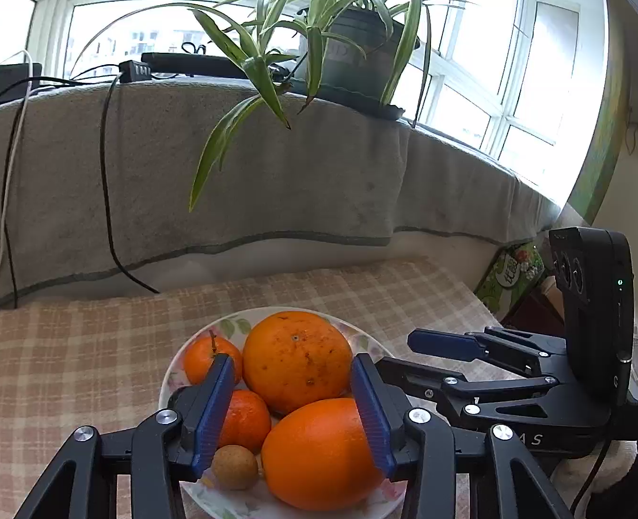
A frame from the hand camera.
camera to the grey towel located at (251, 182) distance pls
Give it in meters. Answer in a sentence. From the lens, the grey towel located at (251, 182) is about 0.271 m away.
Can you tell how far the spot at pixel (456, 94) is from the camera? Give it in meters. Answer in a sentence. The spot at pixel (456, 94) sits 1.322 m from the camera.
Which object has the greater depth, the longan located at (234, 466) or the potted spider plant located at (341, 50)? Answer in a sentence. Comparing the longan located at (234, 466) with the potted spider plant located at (341, 50), the object at greater depth is the potted spider plant.
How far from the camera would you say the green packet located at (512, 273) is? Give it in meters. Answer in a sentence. The green packet located at (512, 273) has a depth from the camera of 0.667 m.
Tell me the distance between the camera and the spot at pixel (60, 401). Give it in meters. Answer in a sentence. The scene depth at the spot at pixel (60, 401) is 0.130 m.
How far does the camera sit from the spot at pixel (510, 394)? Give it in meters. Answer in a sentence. The spot at pixel (510, 394) lies at roughly 0.104 m from the camera.
